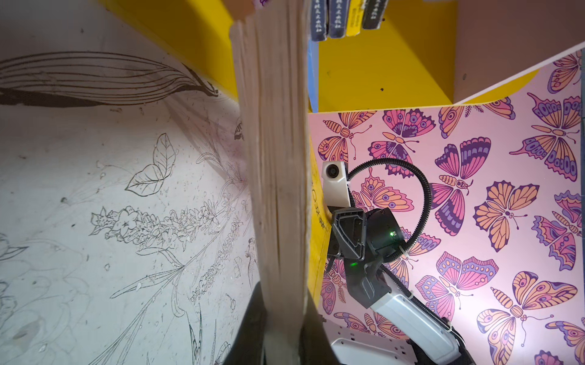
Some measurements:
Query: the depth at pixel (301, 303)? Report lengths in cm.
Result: About 6.6 centimeters.
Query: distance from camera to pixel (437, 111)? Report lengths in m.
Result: About 0.702 meters.
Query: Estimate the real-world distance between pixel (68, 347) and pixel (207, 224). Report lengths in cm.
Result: About 16.0 centimeters.
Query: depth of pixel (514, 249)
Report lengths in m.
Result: About 0.655 meters.
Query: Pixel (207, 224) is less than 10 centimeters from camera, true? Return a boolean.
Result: False
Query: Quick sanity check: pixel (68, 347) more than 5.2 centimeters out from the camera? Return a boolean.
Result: True
